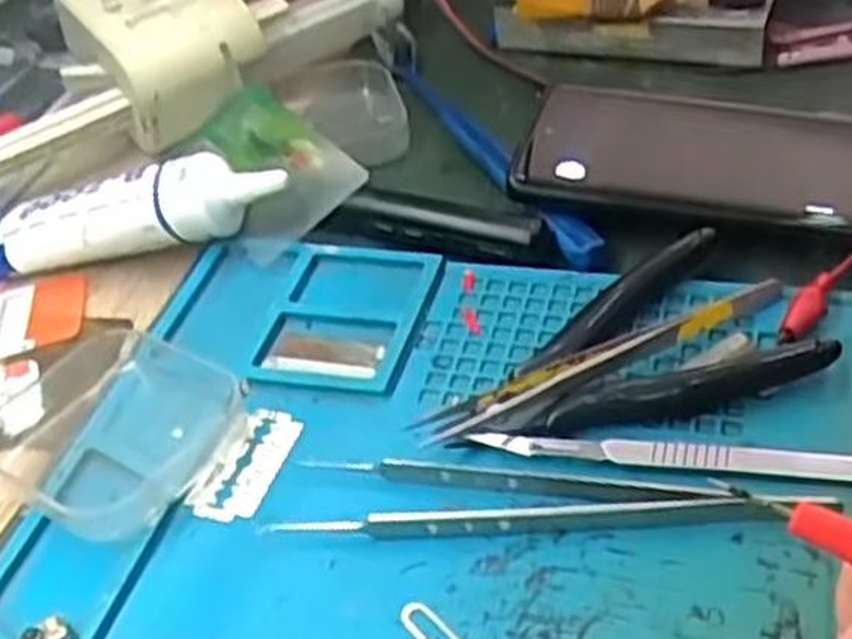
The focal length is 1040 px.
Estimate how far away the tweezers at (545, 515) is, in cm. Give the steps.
Edge pixels: (267, 526), (760, 508)
Actual span across the view: about 13.8 cm
Apparent span = sqrt((760 - 267)^2 + (526 - 508)^2) = 493 px
Depth = focal length * actual span / apparent span = 1040 * 13.8 / 493 = 29.1 cm
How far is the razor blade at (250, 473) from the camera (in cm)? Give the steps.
Edge pixels: (274, 410), (210, 521)
Actual span across the view: about 3.9 cm
Apparent span = sqrt((274 - 210)^2 + (521 - 410)^2) = 128 px
Depth = focal length * actual span / apparent span = 1040 * 3.9 / 128 = 31.7 cm
